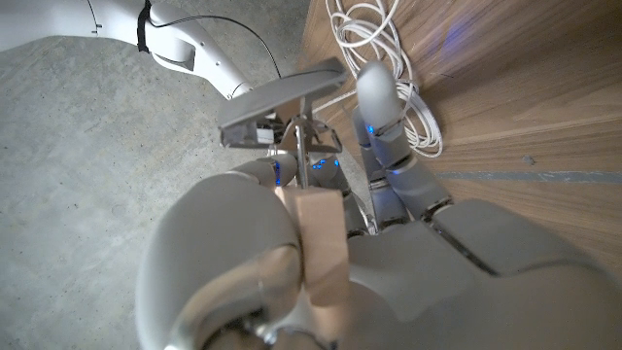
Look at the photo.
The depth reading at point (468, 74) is 12.0 in.
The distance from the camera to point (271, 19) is 33.9 in.
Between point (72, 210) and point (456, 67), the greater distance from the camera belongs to point (72, 210).
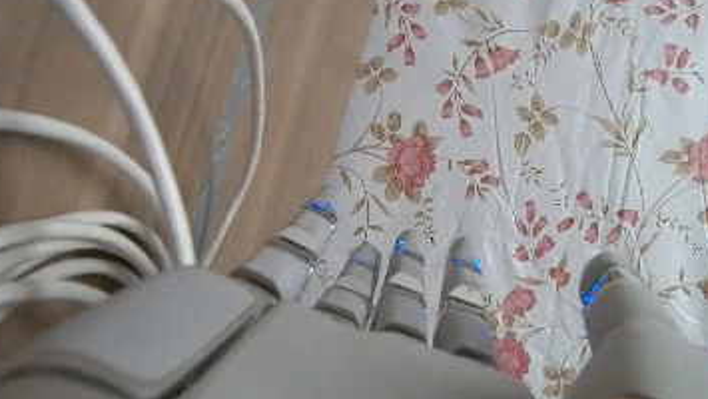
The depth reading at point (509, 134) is 20.1 in.
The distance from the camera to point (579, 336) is 18.8 in.
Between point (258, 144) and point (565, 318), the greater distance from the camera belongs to point (565, 318).
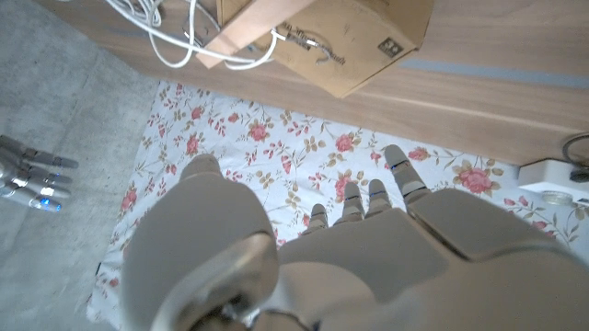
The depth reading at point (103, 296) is 30.6 in.
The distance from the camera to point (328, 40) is 9.2 in.
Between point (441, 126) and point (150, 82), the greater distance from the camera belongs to point (150, 82).
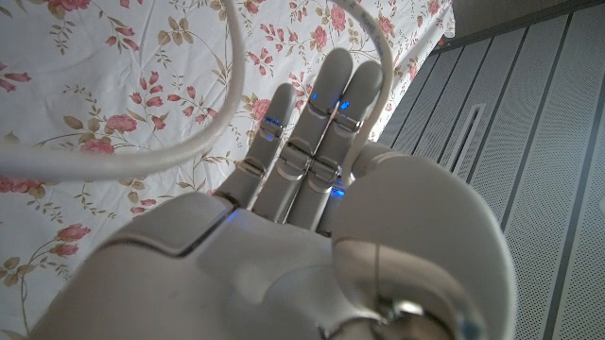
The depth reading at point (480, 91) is 58.6 in.
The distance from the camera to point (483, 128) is 51.8 in.
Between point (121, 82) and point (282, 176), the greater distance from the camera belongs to point (121, 82).
